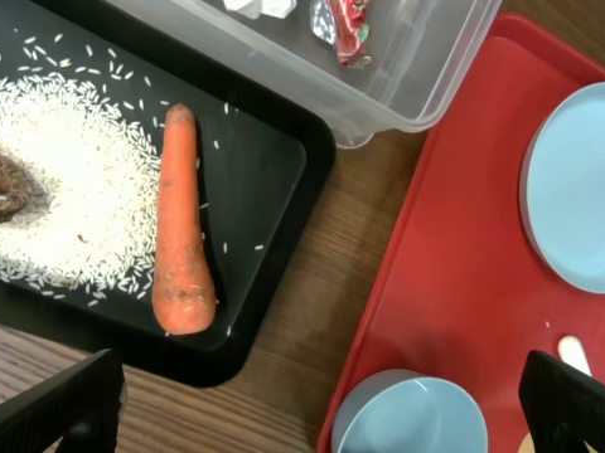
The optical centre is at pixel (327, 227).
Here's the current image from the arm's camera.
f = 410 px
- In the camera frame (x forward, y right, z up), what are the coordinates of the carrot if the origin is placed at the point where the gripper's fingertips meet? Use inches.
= (5.9, -3.3, -0.3)
